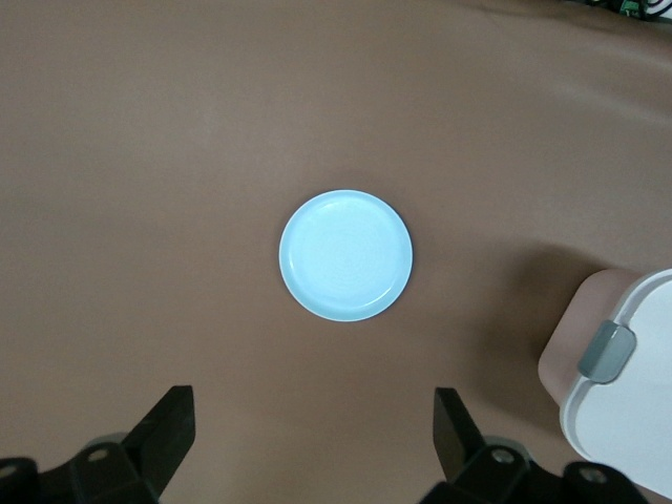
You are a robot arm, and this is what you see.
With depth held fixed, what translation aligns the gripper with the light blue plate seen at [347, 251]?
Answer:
Right by 2.0 centimeters, up by 3.3 centimeters.
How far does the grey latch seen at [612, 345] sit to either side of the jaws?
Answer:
Right by 29.6 centimeters.
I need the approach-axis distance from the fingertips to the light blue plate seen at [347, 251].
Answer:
41.9 centimeters.
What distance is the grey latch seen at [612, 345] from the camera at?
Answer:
42.2 centimeters.
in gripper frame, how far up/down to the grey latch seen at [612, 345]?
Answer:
Down by 5.4 centimeters.
